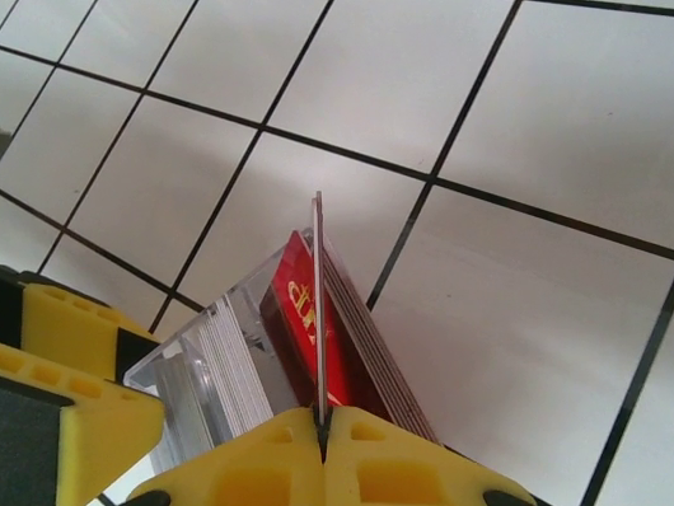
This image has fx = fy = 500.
Question: What depth does the camera see the spot at pixel (577, 307) at?
Answer: 18.9 centimeters.

Question: what is distance of the spot at pixel (542, 80) to the camera
Answer: 22.2 centimeters.

Question: how far away is the spot at pixel (551, 416) from the camera in this shot
Answer: 18.1 centimeters.

Question: Which has the lower depth value, the spot at pixel (477, 268) or the spot at pixel (202, 210)?
Answer: The spot at pixel (477, 268).

Question: Please give distance of the spot at pixel (577, 307) from the spot at pixel (440, 190).
Answer: 7.3 centimeters.

Question: Could you estimate how far the spot at pixel (440, 190) is from the camera?
Answer: 22.3 centimeters.

Question: Is the spot at pixel (630, 8) more than 10 centimeters from where the picture was taken?
Answer: Yes.

Question: Between the spot at pixel (542, 80) and the spot at pixel (202, 210), how far is it?
Answer: 17.5 centimeters.

